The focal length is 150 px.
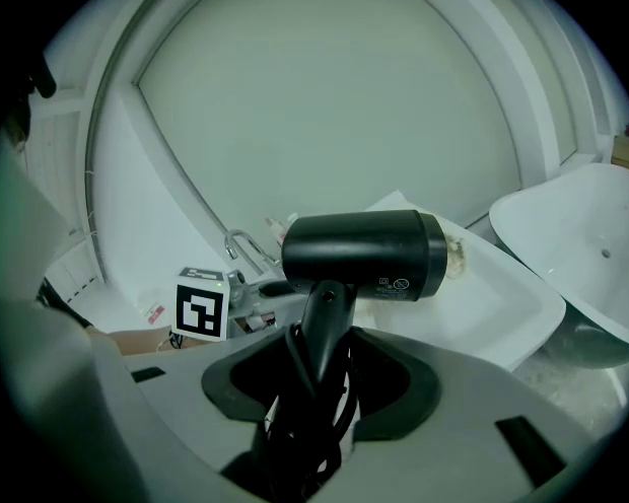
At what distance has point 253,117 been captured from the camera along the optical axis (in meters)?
0.496

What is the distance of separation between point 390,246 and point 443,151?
2.374 feet

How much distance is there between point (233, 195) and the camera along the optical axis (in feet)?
2.208

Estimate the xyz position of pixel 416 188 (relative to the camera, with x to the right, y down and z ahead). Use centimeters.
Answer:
(42.8, -26.8, 54.5)

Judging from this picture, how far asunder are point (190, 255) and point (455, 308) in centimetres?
98.1

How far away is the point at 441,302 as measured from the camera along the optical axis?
0.155 metres

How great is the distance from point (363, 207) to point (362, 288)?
0.584m

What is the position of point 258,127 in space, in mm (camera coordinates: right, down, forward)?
(-238, -517, 517)

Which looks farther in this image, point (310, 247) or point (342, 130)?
point (342, 130)

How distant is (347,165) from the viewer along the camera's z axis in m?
0.554

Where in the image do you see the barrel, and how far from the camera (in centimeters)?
(363, 254), 10.1 centimeters

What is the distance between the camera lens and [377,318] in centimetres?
22.4

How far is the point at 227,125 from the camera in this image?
0.518 meters

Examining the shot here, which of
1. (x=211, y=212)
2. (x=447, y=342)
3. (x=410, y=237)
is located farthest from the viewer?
(x=211, y=212)

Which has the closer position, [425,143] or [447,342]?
[447,342]

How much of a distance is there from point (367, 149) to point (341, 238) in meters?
0.591

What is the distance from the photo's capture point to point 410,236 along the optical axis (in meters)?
0.094

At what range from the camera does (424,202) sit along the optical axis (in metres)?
0.565
